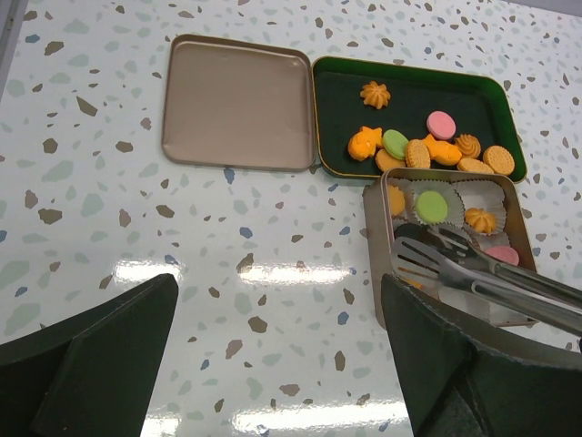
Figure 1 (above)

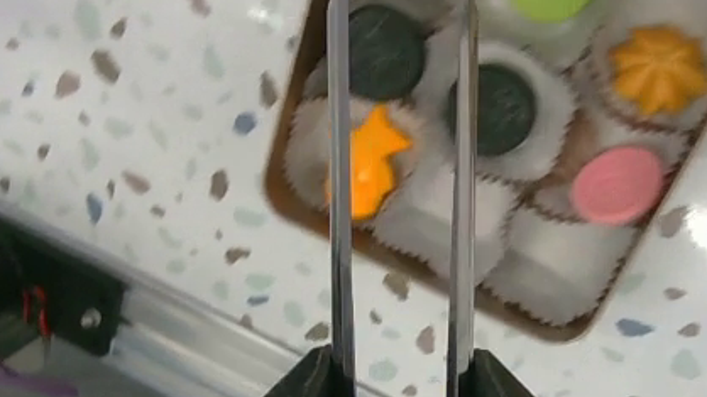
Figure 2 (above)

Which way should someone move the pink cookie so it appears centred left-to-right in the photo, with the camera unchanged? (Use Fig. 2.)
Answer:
left
